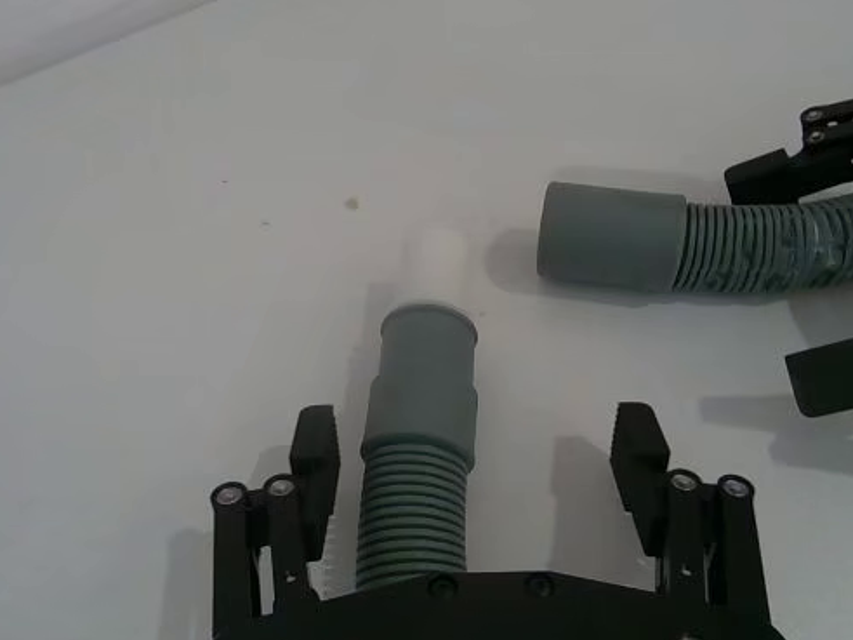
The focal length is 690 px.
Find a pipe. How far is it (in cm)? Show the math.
Location: (412, 513)
Opposite edges: (362, 443), (473, 451)
Span in pixels = √((473 − 362)² + (451 − 443)²) = 111 px
True span ≈ 2.4 cm
Distance from the camera = focal length × true span ÷ span in pixels = 690 × 2.4 ÷ 111 = 14.9 cm
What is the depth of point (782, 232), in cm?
17.7
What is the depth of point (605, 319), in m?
0.19
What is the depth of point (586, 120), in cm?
24.9
